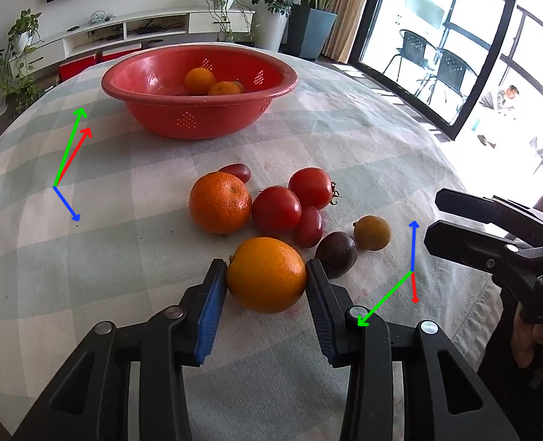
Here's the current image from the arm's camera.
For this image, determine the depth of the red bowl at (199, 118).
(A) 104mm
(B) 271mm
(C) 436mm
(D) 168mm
D
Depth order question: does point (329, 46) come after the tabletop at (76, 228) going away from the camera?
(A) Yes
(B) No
A
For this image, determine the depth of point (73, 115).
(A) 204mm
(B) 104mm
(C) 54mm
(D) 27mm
A
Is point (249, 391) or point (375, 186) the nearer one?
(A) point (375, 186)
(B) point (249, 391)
B
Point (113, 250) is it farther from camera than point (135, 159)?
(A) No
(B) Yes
A
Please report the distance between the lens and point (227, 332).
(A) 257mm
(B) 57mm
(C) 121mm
C
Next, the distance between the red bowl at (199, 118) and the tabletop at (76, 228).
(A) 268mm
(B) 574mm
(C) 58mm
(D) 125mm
D
